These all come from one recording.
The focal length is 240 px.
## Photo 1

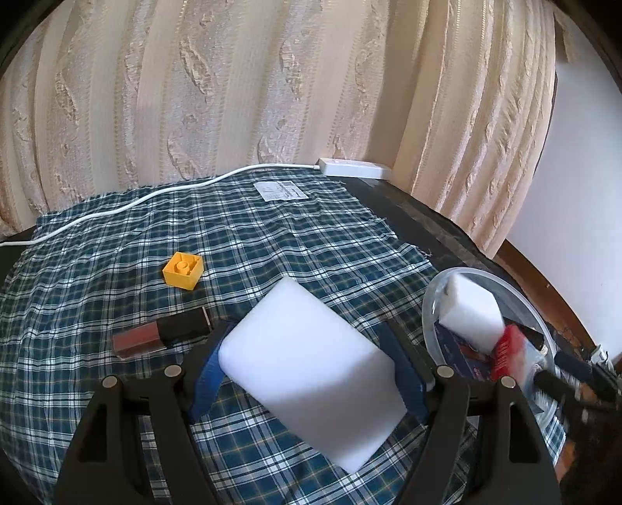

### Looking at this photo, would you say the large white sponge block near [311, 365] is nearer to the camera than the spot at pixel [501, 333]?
yes

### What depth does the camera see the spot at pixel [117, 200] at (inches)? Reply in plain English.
It's roughly 12.7 inches from the lens.

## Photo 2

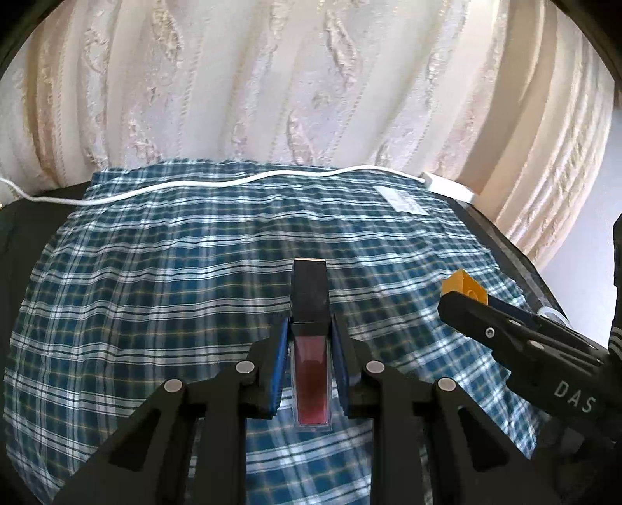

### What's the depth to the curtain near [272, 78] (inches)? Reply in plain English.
The curtain near [272, 78] sits about 10.3 inches away.

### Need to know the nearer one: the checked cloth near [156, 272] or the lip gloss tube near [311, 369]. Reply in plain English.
The lip gloss tube is nearer the lens.

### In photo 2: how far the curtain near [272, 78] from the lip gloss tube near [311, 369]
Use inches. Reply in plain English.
About 13.7 inches, straight-line.

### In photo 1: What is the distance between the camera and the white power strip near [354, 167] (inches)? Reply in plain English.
Its depth is about 20.1 inches.

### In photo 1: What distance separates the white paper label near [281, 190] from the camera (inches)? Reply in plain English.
About 16.1 inches from the camera.

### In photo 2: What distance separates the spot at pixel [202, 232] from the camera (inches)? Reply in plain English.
About 8.9 inches from the camera.

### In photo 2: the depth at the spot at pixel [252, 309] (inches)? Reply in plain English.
It's 7.0 inches away.

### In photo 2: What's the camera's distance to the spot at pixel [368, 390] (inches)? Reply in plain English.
2.8 inches.

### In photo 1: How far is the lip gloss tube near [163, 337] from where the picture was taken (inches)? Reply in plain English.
The lip gloss tube near [163, 337] sits about 6.2 inches away.

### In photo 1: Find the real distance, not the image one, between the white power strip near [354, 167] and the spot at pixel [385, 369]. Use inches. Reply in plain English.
Straight line: 19.7 inches.

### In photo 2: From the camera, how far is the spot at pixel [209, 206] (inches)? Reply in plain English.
About 10.1 inches.

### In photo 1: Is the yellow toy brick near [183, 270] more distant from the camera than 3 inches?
yes

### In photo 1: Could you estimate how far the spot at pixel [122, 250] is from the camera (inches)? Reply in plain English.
Looks like 9.2 inches.

